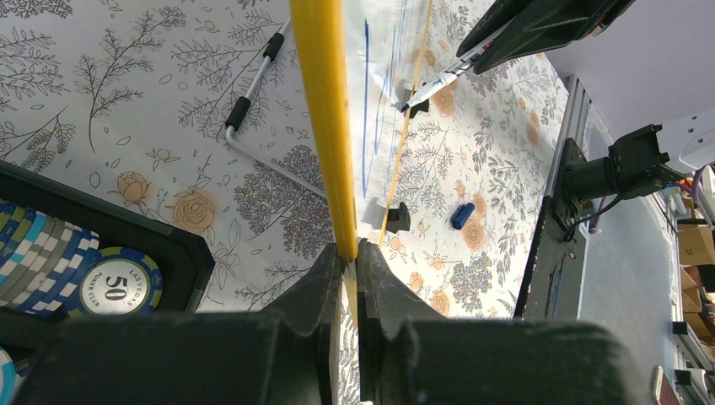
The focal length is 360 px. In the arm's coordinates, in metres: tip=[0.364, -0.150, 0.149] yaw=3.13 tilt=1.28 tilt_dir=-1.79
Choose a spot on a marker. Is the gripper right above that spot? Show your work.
Marker: at (463, 65)
Going straight down, the gripper lands at: (243, 285)
Error right in the picture ~ 0.085 m
Error up in the picture ~ 0.136 m
Picture right, in the arm's axes = (cos(yaw), sin(yaw)) = (cos(3.13), sin(3.13)) = (-1.000, 0.012)
Picture up, in the arm's axes = (-sin(yaw), cos(yaw)) = (-0.012, -1.000)
Move = error right * picture right + error up * picture up = 0.085 * (-1.000, 0.012) + 0.136 * (-0.012, -1.000) = (-0.087, -0.135) m
Target = tip + move = (0.364, -0.150) + (-0.087, -0.135) = (0.277, -0.285) m
Distance to move = sqrt((-0.087)**2 + (-0.135)**2) = 0.161 m
Lined up (within 0.02 m)? 0.161 >= 0.02, so no
